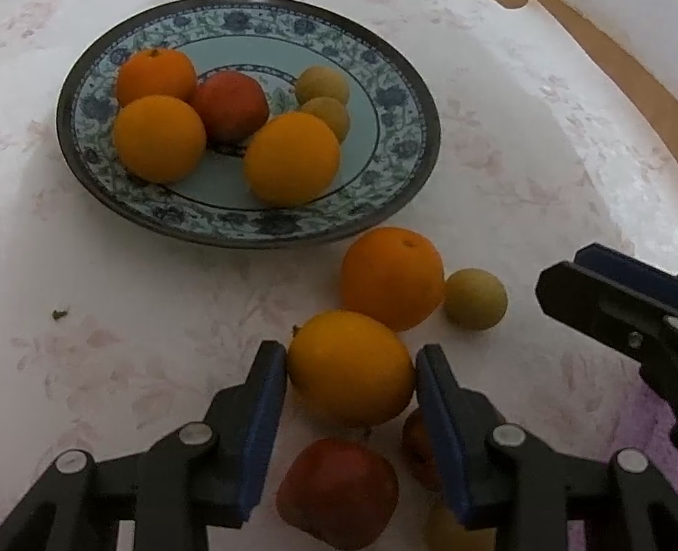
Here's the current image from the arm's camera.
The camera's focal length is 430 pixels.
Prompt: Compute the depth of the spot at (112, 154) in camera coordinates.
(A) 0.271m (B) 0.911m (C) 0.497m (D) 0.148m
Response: D

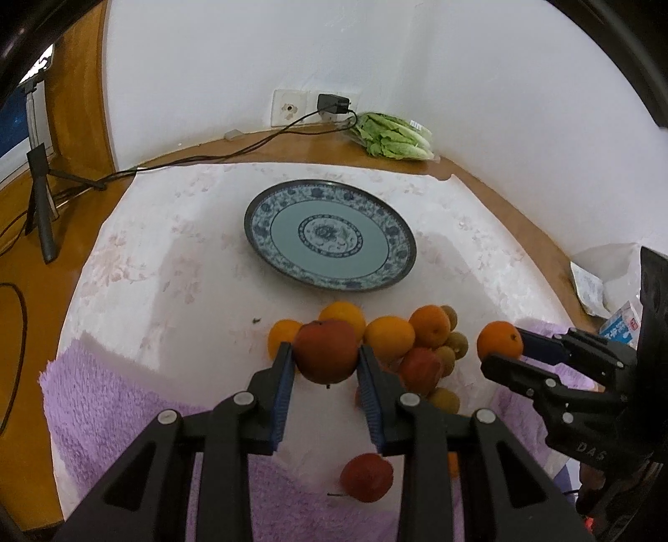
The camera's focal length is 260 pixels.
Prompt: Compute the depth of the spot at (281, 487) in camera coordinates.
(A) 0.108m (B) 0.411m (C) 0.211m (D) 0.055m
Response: A

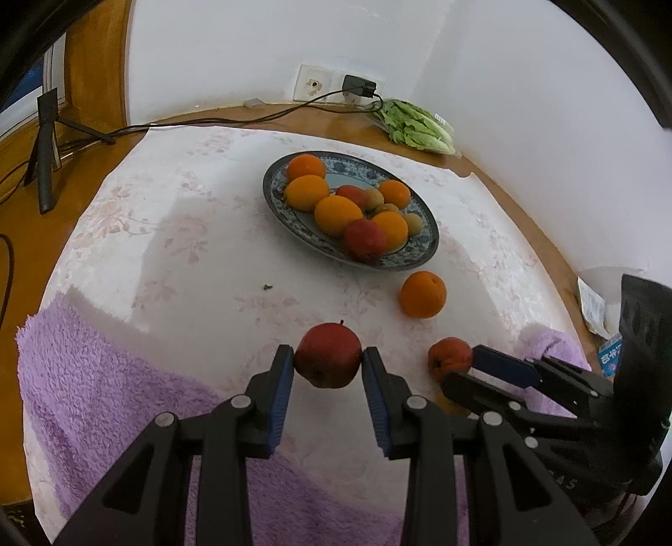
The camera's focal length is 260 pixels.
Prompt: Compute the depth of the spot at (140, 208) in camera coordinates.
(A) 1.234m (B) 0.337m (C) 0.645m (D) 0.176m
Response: D

